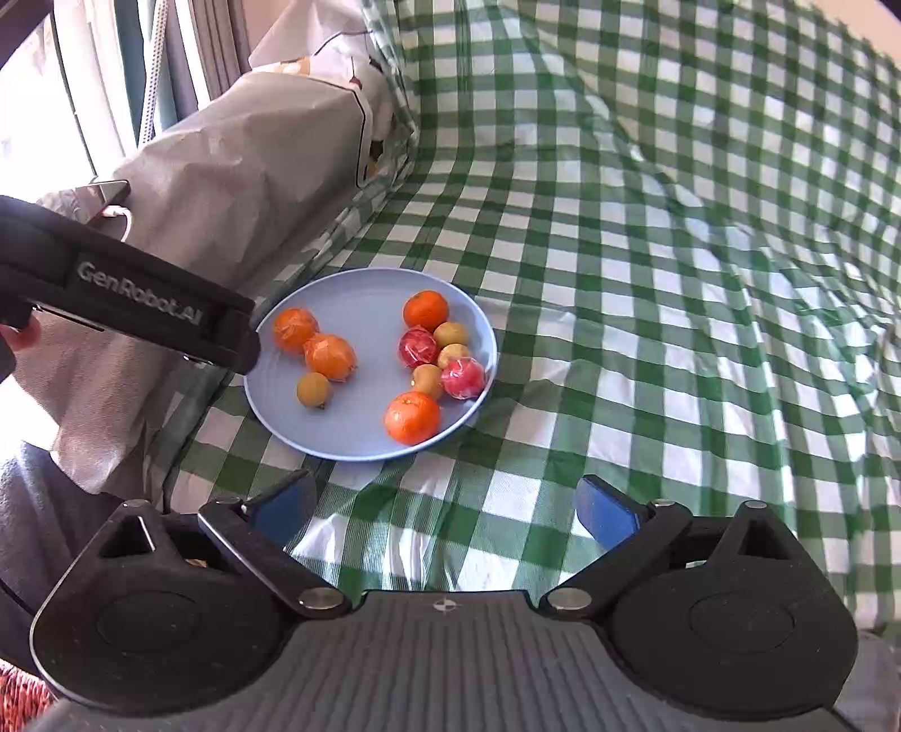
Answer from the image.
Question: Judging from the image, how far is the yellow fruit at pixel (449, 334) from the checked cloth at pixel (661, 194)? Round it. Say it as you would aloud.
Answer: Fourteen inches.

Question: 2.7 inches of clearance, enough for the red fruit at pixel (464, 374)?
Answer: Yes.

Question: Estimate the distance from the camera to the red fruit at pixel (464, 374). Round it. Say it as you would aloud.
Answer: Eleven inches.

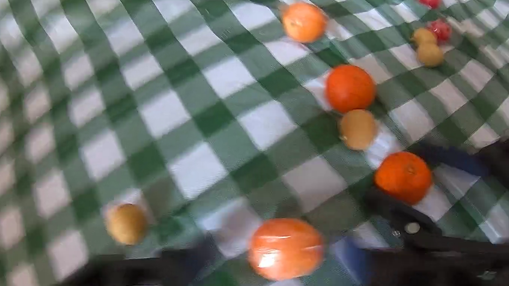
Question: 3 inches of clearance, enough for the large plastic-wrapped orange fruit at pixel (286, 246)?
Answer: Yes.

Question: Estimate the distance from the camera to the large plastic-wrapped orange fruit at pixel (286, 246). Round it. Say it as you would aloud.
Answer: Five inches.

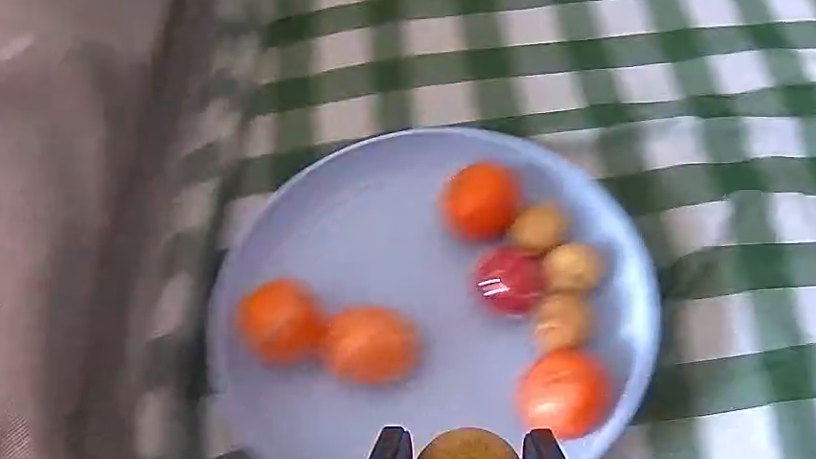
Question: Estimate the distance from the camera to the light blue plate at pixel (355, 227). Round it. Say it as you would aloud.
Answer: Fourteen inches.

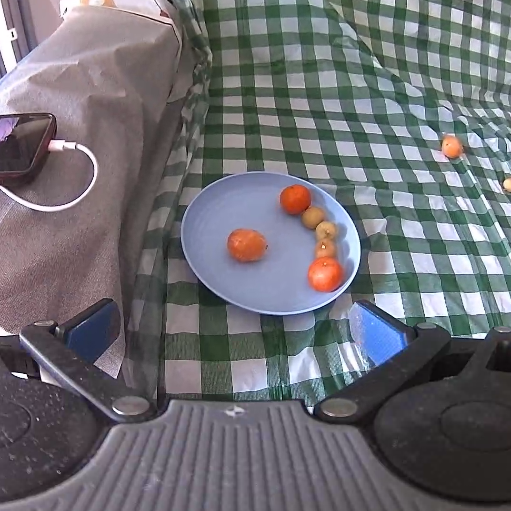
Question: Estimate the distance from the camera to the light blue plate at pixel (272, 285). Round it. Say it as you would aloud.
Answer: Fourteen inches.

